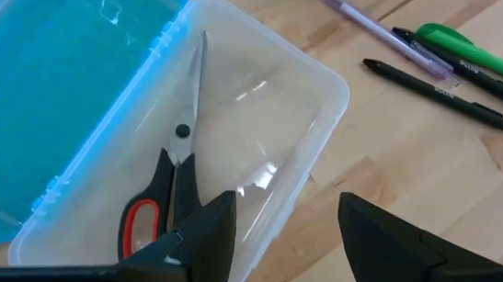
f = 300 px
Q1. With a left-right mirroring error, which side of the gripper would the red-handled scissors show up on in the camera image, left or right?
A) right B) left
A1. A)

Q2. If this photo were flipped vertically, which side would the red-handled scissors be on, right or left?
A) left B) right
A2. A)

